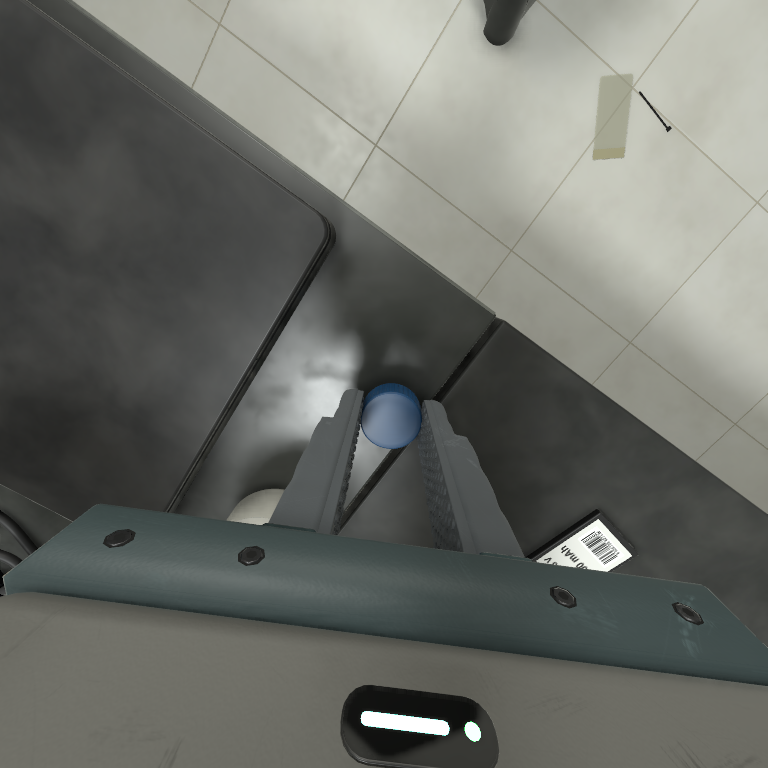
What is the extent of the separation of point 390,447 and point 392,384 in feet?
0.114

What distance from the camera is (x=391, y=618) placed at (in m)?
0.059

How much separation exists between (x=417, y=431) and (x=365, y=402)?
3.2cm

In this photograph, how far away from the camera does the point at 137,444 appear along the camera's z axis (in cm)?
20.3

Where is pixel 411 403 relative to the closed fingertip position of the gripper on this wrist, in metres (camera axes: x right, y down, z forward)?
(0.011, -0.007, -0.015)

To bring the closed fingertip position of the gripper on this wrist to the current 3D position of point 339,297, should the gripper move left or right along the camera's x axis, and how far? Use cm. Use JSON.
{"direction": "left", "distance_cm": 2.9}

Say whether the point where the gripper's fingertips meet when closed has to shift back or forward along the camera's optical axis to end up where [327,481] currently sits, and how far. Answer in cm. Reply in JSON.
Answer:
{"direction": "back", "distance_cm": 9.6}

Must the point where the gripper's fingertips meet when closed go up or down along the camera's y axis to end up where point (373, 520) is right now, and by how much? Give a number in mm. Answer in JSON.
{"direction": "down", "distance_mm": 76}

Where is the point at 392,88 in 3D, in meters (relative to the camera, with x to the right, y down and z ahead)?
(0.019, -0.654, 0.802)

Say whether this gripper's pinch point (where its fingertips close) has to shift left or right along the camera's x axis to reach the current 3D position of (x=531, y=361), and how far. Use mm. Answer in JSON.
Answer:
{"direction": "right", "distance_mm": 83}

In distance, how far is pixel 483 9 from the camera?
75.8 cm

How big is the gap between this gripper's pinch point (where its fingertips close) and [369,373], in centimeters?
2.9

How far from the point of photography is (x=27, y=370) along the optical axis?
19.2 cm

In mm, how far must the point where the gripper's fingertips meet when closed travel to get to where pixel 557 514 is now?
137

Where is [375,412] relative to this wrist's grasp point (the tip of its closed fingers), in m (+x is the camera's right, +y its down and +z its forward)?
(-0.009, -0.002, -0.013)

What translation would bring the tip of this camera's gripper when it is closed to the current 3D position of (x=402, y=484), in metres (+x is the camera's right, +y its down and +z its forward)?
(0.008, 0.049, 0.032)

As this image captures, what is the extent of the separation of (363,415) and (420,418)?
31 mm

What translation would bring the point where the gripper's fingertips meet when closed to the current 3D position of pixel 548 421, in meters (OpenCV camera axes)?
(0.098, 0.006, 0.016)

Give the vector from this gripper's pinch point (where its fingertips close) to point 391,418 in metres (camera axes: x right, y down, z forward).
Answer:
(0.000, 0.001, -0.012)

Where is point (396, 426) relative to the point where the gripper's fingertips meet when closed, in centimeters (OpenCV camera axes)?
(0.3, 0.6, -1.1)
